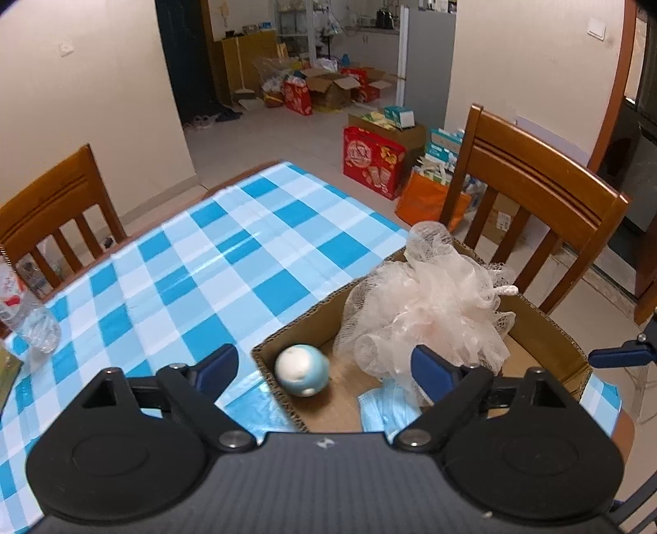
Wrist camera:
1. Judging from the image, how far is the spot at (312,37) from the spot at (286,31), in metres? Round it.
Close to 0.46 metres.
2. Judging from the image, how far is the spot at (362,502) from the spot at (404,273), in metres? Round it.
Close to 0.23 metres.
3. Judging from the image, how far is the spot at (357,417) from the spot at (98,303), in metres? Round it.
Close to 0.42 metres.
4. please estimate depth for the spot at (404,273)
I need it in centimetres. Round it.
Looks like 26 centimetres.
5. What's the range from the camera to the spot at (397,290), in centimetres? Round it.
25 centimetres.
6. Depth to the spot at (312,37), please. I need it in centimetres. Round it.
Close to 285 centimetres.
